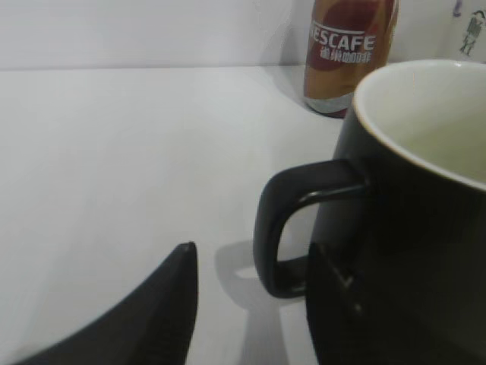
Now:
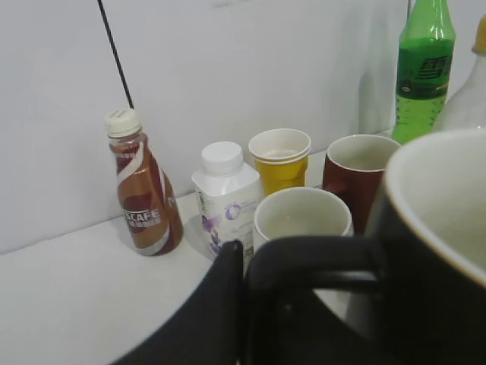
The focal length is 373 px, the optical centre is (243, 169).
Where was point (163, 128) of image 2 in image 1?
out of view
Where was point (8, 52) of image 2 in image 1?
out of view
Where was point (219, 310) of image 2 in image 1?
on the gripper
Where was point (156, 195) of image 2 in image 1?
[383, 10]
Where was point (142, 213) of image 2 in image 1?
[352, 35]
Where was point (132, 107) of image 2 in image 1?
out of view
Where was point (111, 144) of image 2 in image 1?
out of view
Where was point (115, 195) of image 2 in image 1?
[281, 30]
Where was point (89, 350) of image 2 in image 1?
[244, 202]
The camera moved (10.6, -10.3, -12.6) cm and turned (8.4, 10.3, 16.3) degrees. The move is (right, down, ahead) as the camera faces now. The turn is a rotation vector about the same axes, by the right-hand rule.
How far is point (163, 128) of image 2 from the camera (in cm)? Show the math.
In image 1: out of view, so can't triangulate
Depth ≈ 46.7 cm
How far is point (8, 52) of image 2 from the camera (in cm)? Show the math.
In image 1: out of view, so can't triangulate
Depth ≈ 37.0 cm
